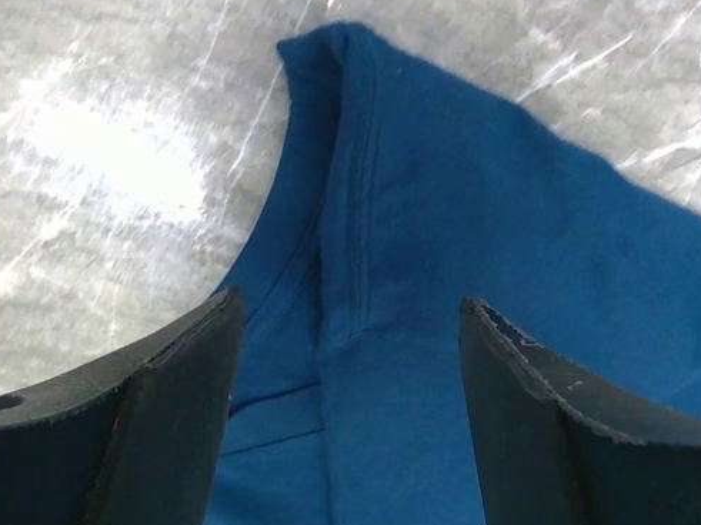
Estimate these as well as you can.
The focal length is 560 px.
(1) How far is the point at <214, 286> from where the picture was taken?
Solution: It's 21.3 cm away.
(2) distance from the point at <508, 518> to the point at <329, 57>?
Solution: Best guess: 14.1 cm.
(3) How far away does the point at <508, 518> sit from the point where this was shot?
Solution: Approximately 9.8 cm.
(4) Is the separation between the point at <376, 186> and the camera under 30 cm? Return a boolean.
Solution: true
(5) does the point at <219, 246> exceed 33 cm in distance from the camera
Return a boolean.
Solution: false
